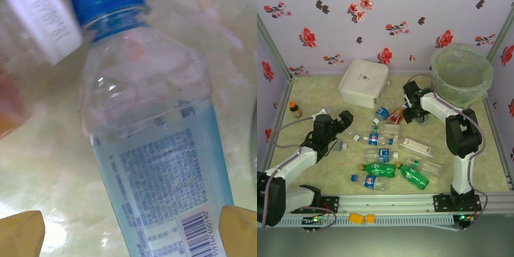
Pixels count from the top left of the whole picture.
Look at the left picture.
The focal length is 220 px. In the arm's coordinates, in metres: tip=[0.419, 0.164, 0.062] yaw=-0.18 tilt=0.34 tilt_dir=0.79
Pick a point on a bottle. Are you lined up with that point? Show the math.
Bottle: at (161, 161)
Going straight down, the gripper lands at: (131, 219)
Error right in the picture ~ 0.011 m
Error up in the picture ~ 0.027 m
Picture right, in the arm's axes = (cos(yaw), sin(yaw)) = (cos(-0.18), sin(-0.18)) = (0.984, -0.179)
Picture up, in the arm's axes = (-sin(yaw), cos(yaw)) = (0.179, 0.984)
Move = error right * picture right + error up * picture up = 0.011 * (0.984, -0.179) + 0.027 * (0.179, 0.984) = (0.016, 0.025) m
Target = tip + move = (0.419, 0.164) + (0.016, 0.025) = (0.435, 0.189) m
Length of the move = sqrt(0.016**2 + 0.025**2) = 0.030 m
Lined up (within 0.02 m)? 0.030 >= 0.02, so no
